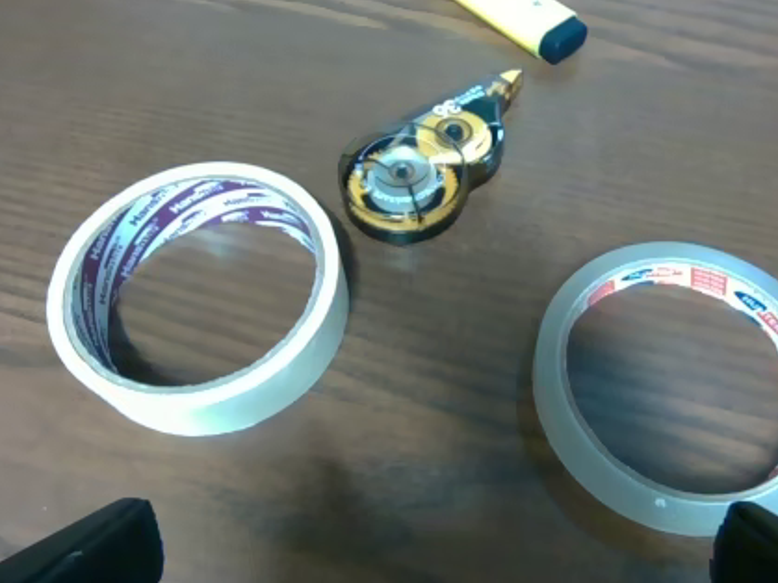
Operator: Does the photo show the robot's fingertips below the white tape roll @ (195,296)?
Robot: yep
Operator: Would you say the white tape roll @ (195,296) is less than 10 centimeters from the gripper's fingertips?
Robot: nope
